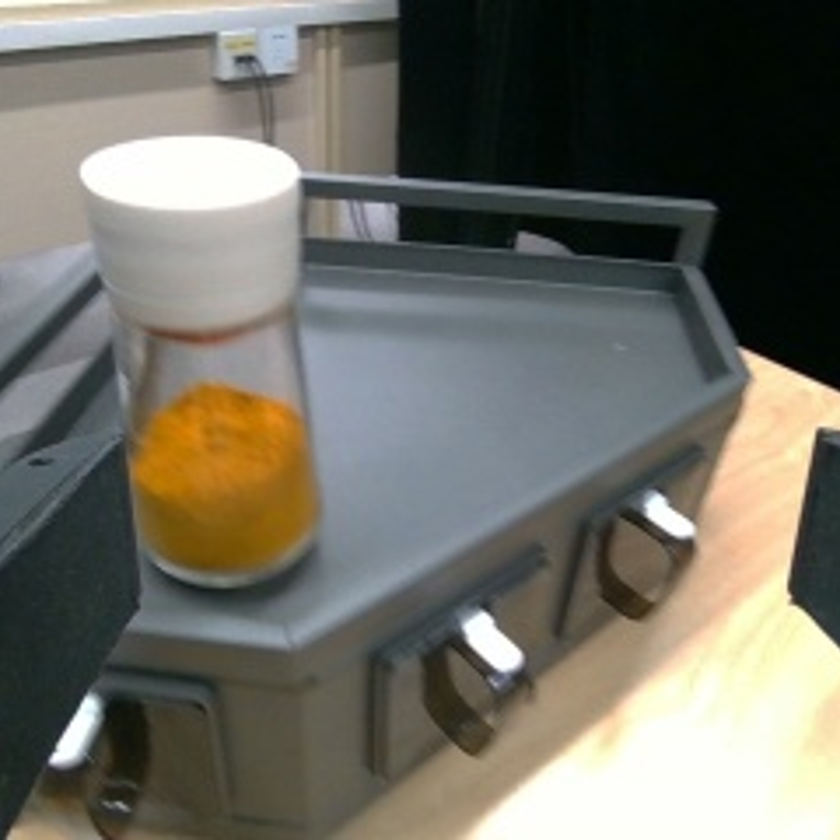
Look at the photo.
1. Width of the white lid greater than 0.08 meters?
nope
